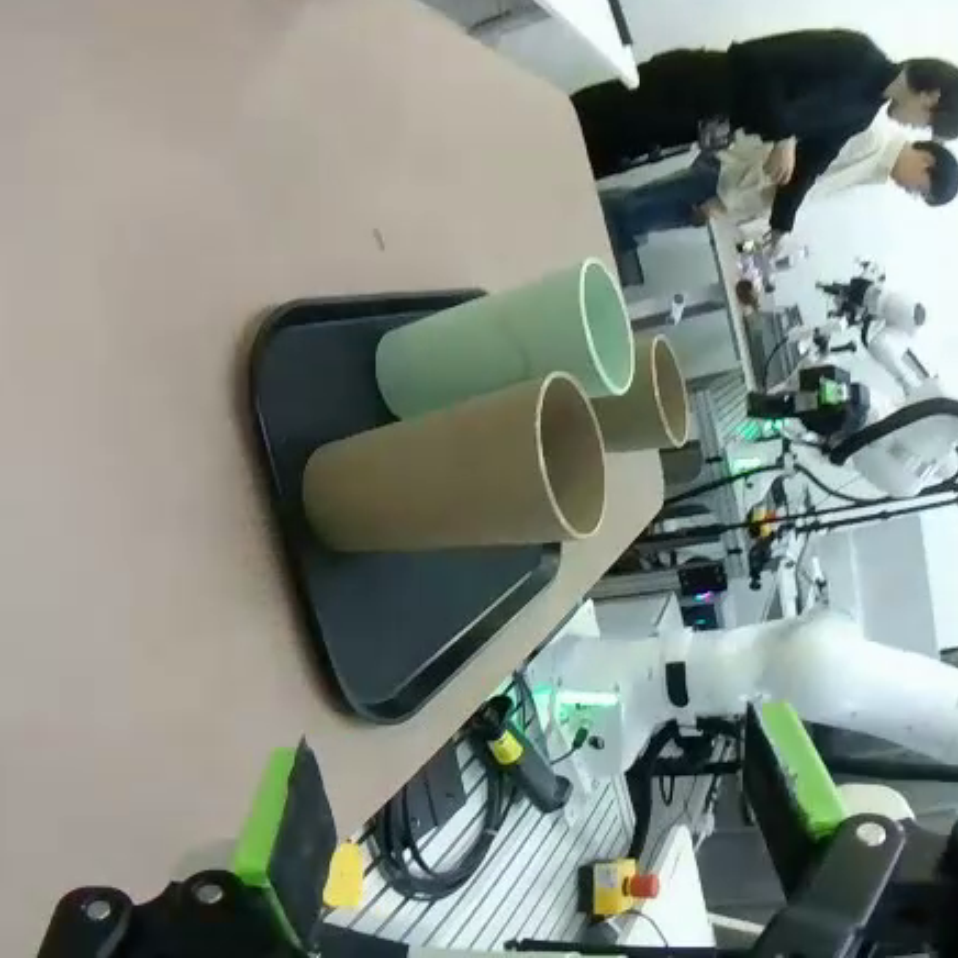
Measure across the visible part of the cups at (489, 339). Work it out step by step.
Physical size ≈ 16.8 cm
Endpoints: (376, 351), (629, 325)
Apparent size = √((629 - 376)² + (351 - 325)²) = 254 px
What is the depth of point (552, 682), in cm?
95.5
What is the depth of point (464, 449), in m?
0.38
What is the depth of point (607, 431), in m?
0.59
